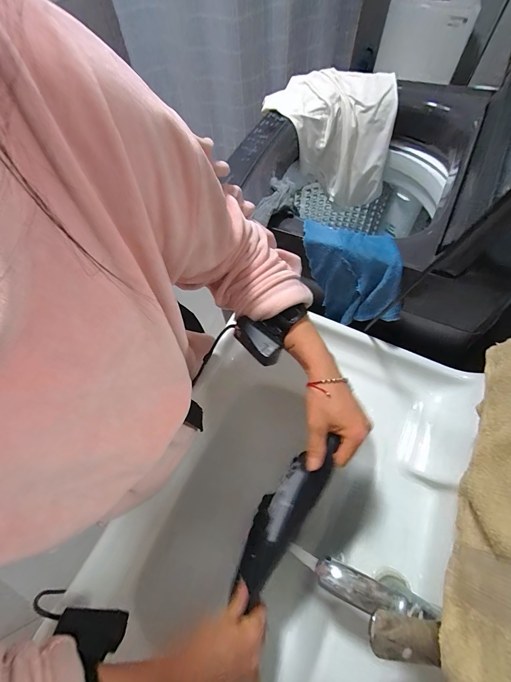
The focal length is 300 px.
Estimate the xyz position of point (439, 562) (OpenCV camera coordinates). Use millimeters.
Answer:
(263, 316, 436)

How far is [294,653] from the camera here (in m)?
0.45

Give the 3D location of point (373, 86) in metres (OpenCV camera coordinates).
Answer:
(0.263, -0.568, 0.681)

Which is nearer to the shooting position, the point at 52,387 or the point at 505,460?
the point at 52,387

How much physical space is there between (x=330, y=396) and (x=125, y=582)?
1.513 ft

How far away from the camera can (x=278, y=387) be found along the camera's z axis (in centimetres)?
57.8

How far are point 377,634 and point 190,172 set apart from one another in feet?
1.46

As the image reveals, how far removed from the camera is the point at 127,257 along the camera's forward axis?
0.23 m

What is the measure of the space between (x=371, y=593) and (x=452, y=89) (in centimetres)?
97.3

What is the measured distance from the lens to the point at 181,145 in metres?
0.24

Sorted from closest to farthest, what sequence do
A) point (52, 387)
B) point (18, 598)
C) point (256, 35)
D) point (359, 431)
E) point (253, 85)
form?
point (52, 387)
point (359, 431)
point (18, 598)
point (256, 35)
point (253, 85)

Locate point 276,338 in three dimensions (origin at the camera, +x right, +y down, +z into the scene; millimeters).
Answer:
(27, -3, 381)

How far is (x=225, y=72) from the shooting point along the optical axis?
109.7 cm

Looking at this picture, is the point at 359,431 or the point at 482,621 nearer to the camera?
the point at 482,621

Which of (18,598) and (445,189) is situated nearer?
(18,598)

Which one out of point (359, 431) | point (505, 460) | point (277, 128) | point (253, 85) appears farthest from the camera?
point (253, 85)

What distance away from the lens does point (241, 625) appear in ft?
1.26

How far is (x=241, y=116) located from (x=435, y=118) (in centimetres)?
80.1

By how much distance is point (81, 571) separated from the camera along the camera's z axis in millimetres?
485

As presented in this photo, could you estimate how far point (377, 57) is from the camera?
1799mm

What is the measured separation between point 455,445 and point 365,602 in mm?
281

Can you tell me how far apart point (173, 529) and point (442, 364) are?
565mm

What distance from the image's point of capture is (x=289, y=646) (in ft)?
1.49
